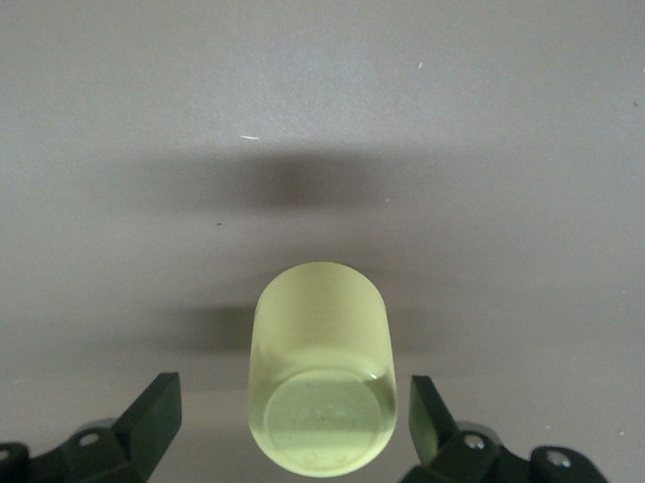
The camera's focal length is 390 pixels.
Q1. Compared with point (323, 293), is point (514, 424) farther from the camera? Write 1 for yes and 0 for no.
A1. 1

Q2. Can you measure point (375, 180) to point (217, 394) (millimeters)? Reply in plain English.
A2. Straight-line distance, point (375, 180) to point (217, 394): 155 millimetres.

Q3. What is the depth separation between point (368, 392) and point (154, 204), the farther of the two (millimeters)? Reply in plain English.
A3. The additional distance from the camera to point (154, 204), beyond point (368, 392), is 66 millimetres.

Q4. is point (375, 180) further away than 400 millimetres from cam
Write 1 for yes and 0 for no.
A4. 0

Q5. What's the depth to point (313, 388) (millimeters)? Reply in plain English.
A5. Point (313, 388) sits 138 millimetres from the camera.

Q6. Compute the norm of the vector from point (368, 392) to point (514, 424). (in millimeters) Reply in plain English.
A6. The Euclidean distance from point (368, 392) to point (514, 424) measures 157 millimetres.

